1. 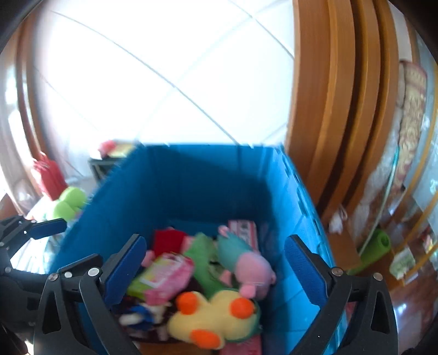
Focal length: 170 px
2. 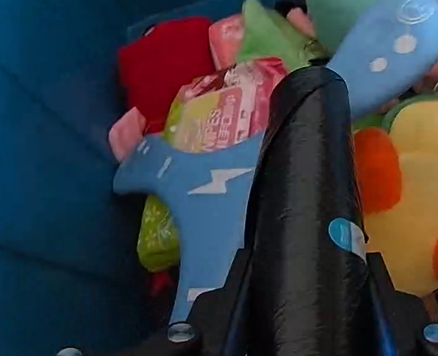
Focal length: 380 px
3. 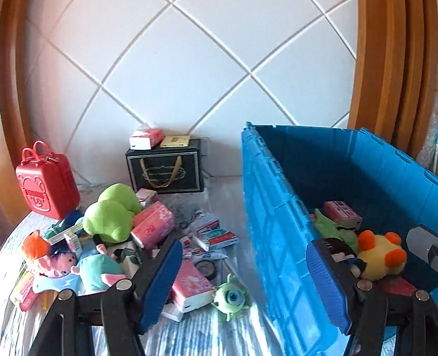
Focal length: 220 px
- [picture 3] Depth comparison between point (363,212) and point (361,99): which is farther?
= point (361,99)
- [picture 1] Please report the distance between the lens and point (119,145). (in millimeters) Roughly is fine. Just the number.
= 715
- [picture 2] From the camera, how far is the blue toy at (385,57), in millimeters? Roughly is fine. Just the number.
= 149
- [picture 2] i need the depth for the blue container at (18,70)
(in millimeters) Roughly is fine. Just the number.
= 201
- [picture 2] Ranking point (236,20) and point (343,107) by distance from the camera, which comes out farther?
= point (236,20)
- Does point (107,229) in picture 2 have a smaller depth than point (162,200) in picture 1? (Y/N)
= Y.
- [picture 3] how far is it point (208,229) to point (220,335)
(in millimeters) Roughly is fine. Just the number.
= 295
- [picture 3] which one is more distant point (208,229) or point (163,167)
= point (163,167)
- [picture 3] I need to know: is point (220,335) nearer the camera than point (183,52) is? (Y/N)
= Y.
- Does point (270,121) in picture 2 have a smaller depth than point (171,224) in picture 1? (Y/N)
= Y.
